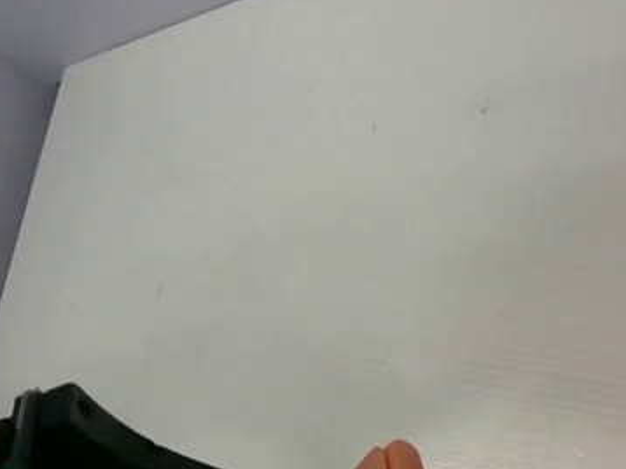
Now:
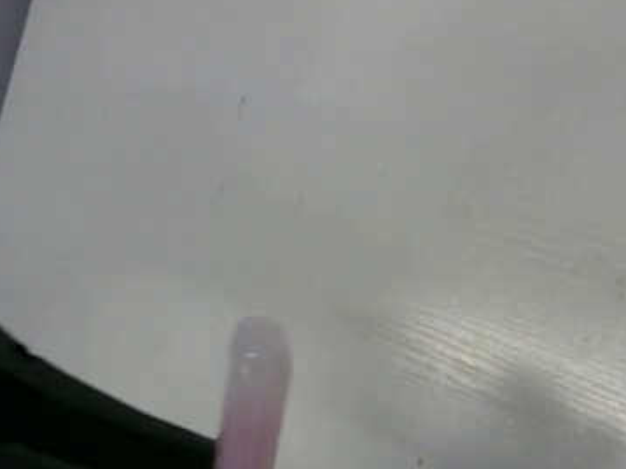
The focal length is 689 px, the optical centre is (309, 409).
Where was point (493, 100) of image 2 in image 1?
[310, 268]
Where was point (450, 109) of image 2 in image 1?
[286, 277]
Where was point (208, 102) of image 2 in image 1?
[138, 290]
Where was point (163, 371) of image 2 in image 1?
out of view
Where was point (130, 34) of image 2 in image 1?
[85, 249]
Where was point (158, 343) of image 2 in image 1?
hidden
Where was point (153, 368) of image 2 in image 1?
out of view
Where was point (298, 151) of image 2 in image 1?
[196, 316]
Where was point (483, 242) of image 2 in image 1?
[311, 361]
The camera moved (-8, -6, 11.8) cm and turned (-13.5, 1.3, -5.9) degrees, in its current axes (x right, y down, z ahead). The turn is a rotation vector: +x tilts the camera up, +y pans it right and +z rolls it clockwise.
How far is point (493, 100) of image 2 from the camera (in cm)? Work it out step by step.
In image 1: (310, 268)
Lens distortion: small
Without the rotation = (310, 268) rotated by (13.5, -1.3, 5.9) degrees = (318, 87)
Disparity in x = 318 - 493 = -175 px
Pixels from centre = 318 - 309 = 9 px
Depth = (focal length * move right - pixels from centre * move ahead) / disparity = (689 * (-8) - 9 * 11.8) / (-175) = (-5512 - 106.2) / (-175) = -5618.2 / (-175) = 32.1 cm
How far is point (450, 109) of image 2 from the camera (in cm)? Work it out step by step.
In image 1: (286, 277)
Lens distortion: small
Without the rotation = (286, 277) rotated by (13.5, -1.3, 5.9) degrees = (291, 95)
Disparity in x = 291 - 450 = -159 px
Pixels from centre = 291 - 309 = -18 px
Depth = (focal length * move right - pixels from centre * move ahead) / disparity = (689 * (-8) - (-18) * 11.8) / (-159) = (-5512 - (-212.4)) / (-159) = -5299.6 / (-159) = 33.3 cm
